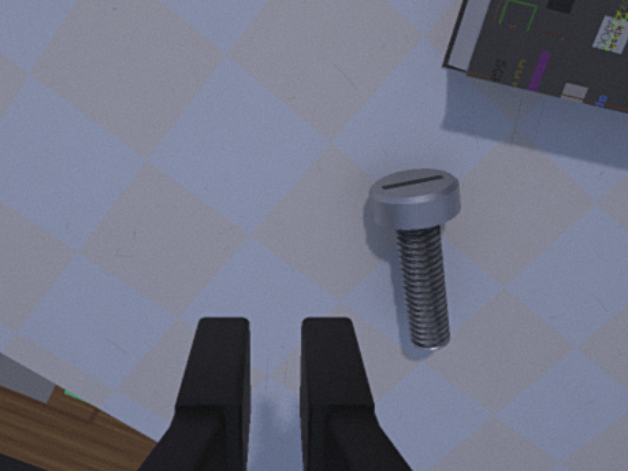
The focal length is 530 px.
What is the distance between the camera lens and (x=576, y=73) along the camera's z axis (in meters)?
0.20

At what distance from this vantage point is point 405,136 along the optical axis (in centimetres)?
23.8

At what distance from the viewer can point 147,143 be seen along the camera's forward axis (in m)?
0.23

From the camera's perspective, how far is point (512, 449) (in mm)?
320

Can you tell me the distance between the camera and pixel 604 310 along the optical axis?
28.4 centimetres

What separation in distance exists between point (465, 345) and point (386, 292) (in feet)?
0.18

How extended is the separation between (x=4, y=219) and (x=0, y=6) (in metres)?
0.09

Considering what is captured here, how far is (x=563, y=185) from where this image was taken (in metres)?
0.25

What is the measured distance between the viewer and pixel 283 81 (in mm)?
224

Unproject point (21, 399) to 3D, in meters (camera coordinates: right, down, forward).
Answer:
(-0.160, 0.089, 0.283)

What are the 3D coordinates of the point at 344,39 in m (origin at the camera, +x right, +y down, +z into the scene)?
(0.012, -0.082, 0.219)

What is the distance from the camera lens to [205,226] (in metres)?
0.25

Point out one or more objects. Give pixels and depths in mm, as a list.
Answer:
- bolt [419, 248]: 230 mm
